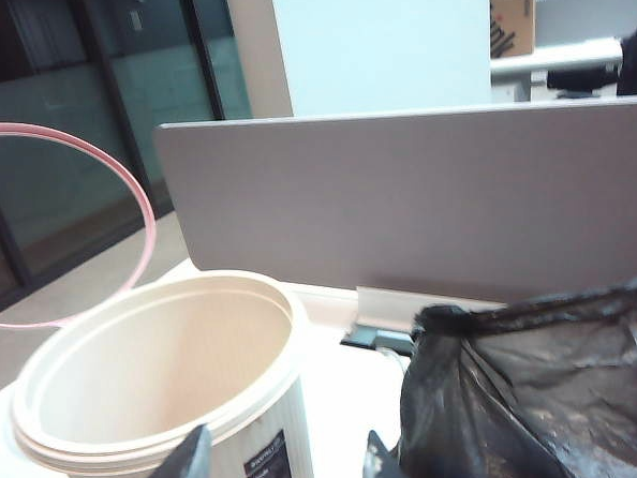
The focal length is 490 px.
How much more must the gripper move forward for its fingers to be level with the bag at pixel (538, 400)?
~17.2 centimeters

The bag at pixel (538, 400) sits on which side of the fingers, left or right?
right

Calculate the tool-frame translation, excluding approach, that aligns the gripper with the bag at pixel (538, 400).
right: 14.8 centimeters, down: 18.1 centimeters

